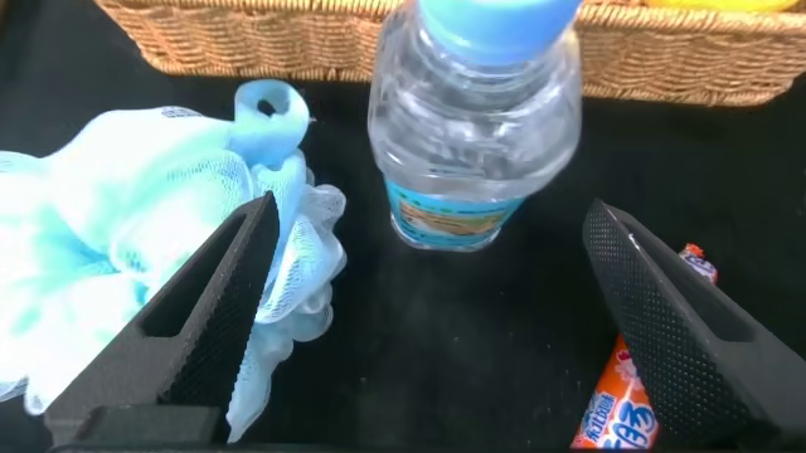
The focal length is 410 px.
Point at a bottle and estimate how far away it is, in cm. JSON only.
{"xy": [479, 126], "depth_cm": 10.3}
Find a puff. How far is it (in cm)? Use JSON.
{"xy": [126, 214], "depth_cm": 13.8}
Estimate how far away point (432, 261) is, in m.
0.22
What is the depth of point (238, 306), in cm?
9.8
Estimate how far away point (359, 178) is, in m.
0.23
